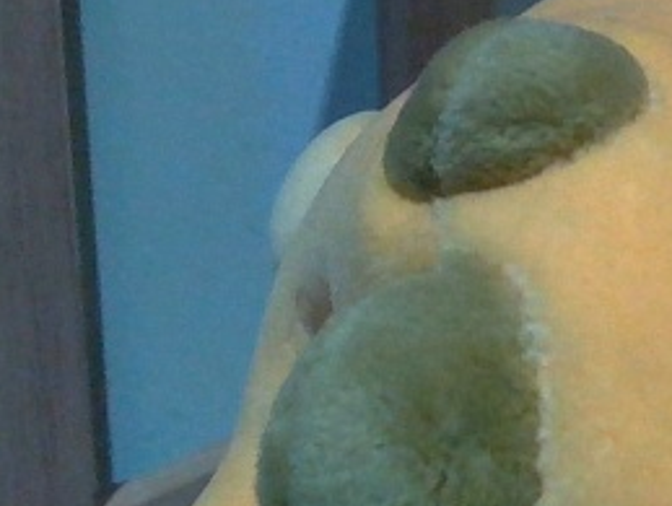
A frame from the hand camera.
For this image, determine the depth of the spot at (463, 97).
2.9 inches
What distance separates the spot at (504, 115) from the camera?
2.8 inches
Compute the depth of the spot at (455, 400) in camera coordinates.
2.5 inches
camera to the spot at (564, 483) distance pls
2.5 inches
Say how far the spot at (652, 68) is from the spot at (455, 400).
1.3 inches
